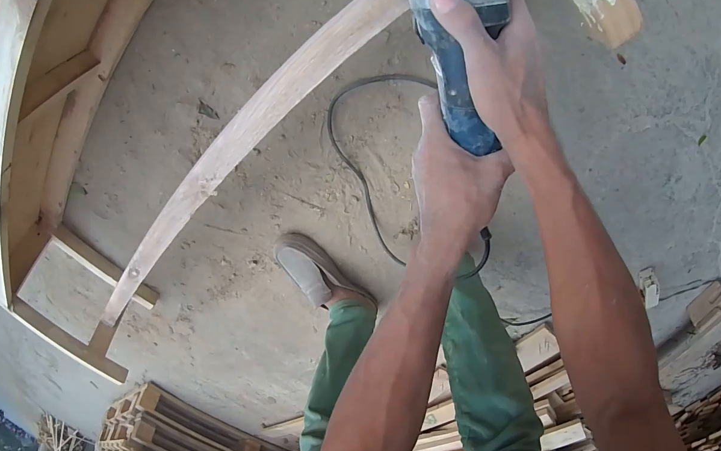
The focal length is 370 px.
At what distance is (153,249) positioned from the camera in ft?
1.88

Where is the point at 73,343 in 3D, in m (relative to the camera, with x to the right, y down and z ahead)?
(-0.709, 0.289, 0.671)

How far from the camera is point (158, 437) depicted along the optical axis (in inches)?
49.43

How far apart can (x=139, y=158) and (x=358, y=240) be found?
0.48 meters

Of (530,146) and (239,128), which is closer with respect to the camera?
(530,146)

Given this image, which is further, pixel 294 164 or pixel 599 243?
pixel 294 164

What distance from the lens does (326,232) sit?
73.7 centimetres

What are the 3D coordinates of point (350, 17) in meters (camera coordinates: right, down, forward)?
(-0.011, -0.204, 0.322)

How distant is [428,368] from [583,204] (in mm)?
183

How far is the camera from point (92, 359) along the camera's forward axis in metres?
0.71

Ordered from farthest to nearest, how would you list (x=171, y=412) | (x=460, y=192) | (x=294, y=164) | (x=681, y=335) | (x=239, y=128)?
(x=171, y=412)
(x=681, y=335)
(x=294, y=164)
(x=239, y=128)
(x=460, y=192)

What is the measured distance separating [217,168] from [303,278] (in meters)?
0.35

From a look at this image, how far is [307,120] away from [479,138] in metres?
0.36

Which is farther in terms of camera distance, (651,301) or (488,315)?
(651,301)

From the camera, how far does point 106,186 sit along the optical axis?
0.70 metres

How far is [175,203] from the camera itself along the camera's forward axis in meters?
0.49

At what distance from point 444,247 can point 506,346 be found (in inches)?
10.19

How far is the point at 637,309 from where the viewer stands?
22.5 cm

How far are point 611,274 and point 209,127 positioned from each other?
24.68 inches

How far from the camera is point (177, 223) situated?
52.1 cm

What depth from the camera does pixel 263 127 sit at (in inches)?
16.19

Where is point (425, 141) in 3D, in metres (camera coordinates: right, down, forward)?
(0.054, -0.070, 0.304)

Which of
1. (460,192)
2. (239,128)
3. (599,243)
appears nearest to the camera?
(599,243)
